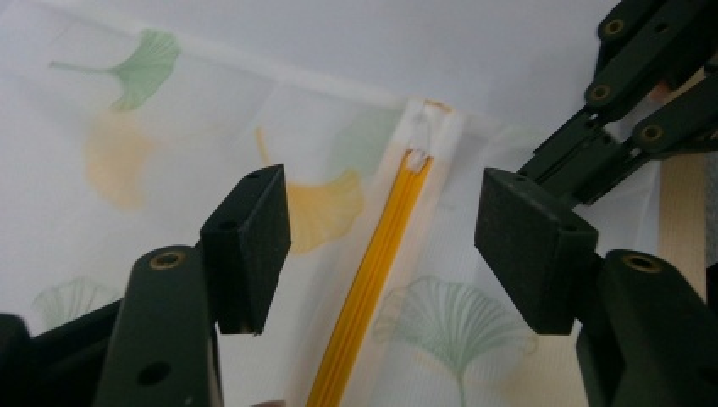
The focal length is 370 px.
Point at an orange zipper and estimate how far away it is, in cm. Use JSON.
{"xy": [373, 280], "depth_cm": 13.9}
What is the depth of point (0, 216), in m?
0.152
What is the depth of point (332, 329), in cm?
13.1
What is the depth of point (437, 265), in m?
0.142
